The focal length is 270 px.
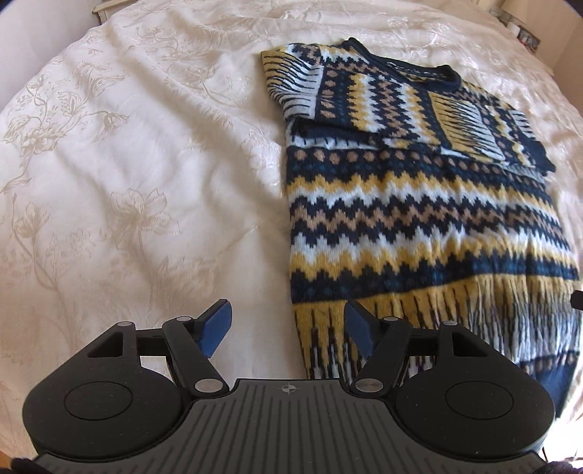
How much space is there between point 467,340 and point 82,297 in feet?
0.774

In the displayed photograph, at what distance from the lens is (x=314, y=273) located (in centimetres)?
18.5

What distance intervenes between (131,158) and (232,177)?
0.107m

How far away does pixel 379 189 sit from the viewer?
0.226m

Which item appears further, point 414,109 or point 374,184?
point 414,109

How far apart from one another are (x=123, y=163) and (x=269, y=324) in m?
0.201

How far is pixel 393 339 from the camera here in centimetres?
8.2

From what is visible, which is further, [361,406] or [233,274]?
[233,274]

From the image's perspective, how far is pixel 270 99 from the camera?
0.266 m

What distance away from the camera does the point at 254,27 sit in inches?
13.30

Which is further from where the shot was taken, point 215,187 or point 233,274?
point 215,187

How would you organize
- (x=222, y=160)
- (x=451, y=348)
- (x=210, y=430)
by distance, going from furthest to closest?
(x=222, y=160) > (x=451, y=348) > (x=210, y=430)

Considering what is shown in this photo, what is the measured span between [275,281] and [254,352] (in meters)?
0.050

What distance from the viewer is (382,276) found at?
0.186m

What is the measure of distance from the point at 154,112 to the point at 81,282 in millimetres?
186

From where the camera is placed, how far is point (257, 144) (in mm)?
224

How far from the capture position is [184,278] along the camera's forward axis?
0.598ft

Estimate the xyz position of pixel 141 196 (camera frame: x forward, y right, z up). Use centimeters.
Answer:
(21.0, -12.7, 4.1)

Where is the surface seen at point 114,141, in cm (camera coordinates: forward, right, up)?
(22.5, -18.0, 10.5)

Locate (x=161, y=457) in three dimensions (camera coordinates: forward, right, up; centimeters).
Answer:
(3.6, -2.4, -4.1)

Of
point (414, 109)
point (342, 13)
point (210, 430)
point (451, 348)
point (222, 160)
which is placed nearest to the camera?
point (210, 430)

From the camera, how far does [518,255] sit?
0.645ft

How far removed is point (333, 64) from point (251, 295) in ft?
1.030
